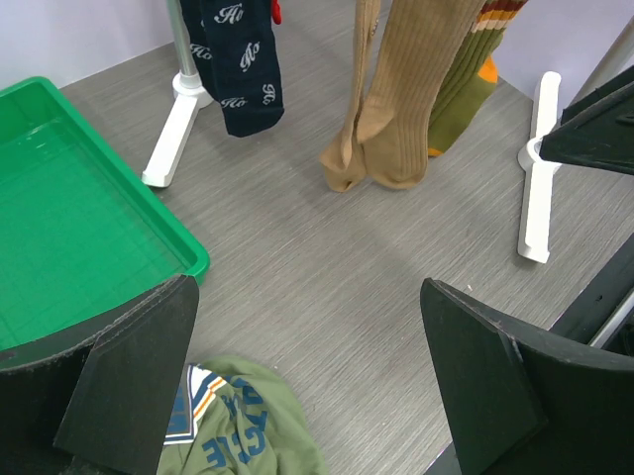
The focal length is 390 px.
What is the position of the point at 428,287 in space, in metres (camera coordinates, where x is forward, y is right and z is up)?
(0.143, 0.041, -0.018)

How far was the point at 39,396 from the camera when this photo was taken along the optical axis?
63 millimetres

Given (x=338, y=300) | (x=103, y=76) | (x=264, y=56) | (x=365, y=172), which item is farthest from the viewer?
(x=103, y=76)

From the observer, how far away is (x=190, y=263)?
44.5 cm

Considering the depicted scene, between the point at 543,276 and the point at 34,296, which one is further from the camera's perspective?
the point at 543,276

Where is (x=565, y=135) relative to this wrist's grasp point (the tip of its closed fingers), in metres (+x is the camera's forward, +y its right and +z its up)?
(0.045, 0.128, 0.071)

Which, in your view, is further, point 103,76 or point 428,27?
point 103,76

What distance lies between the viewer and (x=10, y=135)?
1.696 feet

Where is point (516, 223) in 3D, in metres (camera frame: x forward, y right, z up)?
(0.527, 0.271, 0.022)

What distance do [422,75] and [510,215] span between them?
0.270m

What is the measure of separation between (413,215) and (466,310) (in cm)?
42.4

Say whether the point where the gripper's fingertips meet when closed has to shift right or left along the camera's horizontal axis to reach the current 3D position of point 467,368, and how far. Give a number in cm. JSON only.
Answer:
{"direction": "right", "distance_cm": 4.5}

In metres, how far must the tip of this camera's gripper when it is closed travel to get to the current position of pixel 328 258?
0.331

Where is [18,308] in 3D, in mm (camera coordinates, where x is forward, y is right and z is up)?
(422, -329, -75)

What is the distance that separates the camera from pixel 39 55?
0.531 meters

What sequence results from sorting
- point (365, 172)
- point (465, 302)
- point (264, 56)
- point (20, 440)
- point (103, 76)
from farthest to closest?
point (103, 76) → point (365, 172) → point (264, 56) → point (465, 302) → point (20, 440)

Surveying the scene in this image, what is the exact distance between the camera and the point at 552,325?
0.462 meters

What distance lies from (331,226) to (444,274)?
0.153 meters

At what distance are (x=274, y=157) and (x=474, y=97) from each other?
0.884 ft

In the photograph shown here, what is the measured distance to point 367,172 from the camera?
509 mm

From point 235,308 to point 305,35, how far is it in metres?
0.504

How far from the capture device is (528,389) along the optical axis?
77 mm

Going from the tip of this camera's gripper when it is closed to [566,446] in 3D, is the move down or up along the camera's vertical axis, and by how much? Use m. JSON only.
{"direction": "down", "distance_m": 0.018}

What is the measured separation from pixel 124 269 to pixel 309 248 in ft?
0.719

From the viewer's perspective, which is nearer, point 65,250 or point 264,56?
point 264,56

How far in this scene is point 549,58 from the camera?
2.101ft

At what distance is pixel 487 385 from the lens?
9.4 cm
